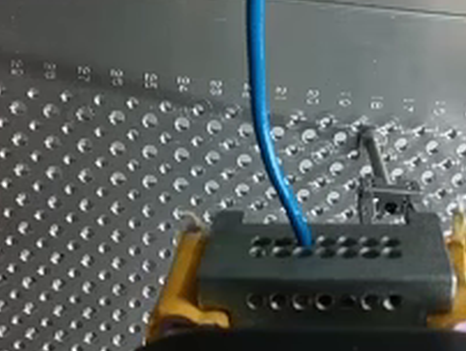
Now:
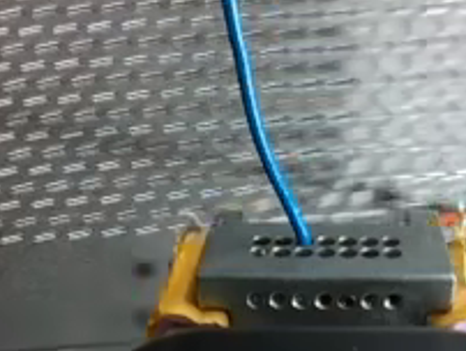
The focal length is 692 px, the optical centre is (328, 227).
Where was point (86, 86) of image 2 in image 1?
out of view
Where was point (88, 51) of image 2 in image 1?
out of view
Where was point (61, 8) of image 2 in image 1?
out of view
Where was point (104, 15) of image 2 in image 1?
out of view
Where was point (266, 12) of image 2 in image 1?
out of view
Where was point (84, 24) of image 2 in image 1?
out of view
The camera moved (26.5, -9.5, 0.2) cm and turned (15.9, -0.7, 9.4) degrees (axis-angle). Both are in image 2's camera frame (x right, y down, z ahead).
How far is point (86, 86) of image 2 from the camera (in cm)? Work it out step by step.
Match in image 1: out of view, so can't triangulate
Depth ~ 43.5 cm
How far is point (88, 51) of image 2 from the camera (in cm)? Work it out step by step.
Match in image 1: out of view, so can't triangulate
Depth ~ 43.2 cm
